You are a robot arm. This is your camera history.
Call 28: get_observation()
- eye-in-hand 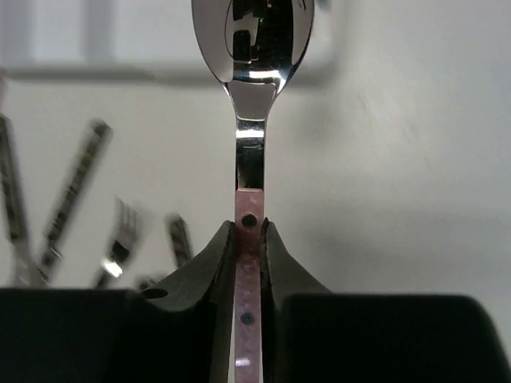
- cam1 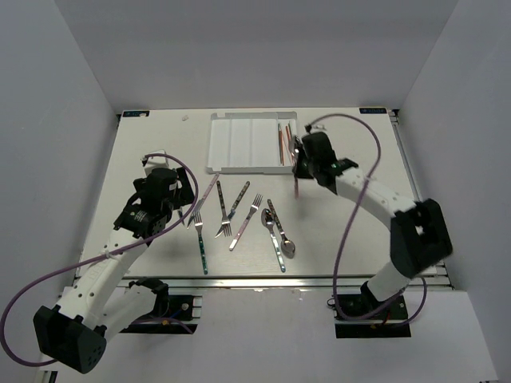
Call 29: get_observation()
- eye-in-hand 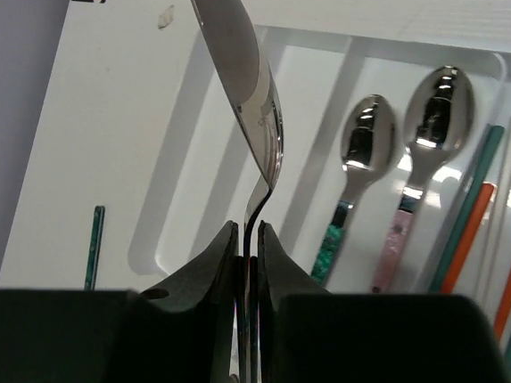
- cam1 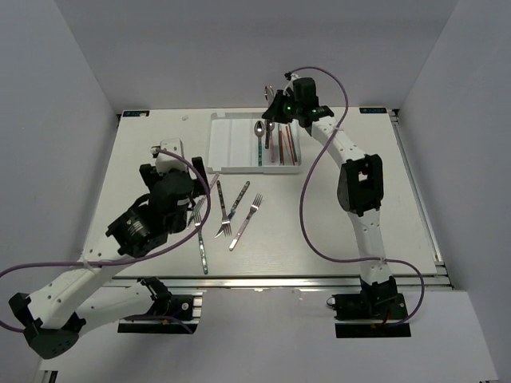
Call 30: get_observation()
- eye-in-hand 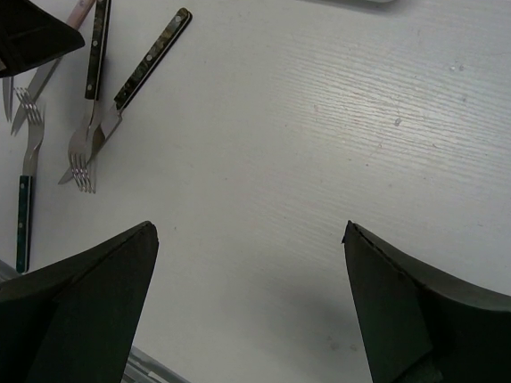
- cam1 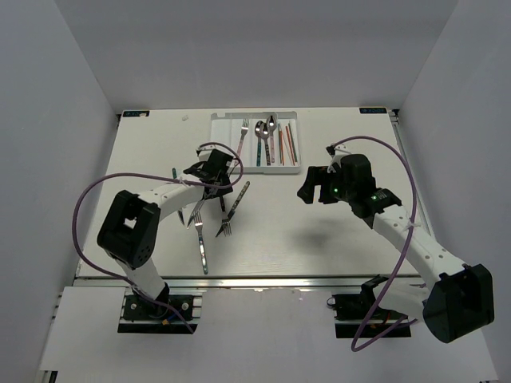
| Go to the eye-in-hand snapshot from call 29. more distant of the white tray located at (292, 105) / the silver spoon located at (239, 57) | the white tray |
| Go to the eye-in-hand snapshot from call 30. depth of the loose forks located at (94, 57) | 14.3 in |
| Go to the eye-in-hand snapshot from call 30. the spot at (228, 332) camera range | 12.5 in |
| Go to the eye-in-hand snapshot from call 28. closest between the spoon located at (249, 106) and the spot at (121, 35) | the spoon located at (249, 106) |
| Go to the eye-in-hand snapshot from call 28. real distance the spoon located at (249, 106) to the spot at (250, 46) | 0.8 in |
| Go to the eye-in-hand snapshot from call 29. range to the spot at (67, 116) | 21.5 in |
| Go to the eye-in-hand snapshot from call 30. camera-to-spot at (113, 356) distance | 4.2 in |
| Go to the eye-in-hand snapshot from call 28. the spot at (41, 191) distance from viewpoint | 12.5 in |
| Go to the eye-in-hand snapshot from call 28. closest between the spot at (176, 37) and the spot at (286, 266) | the spot at (286, 266) |
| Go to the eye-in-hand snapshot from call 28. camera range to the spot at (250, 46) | 4.8 in |
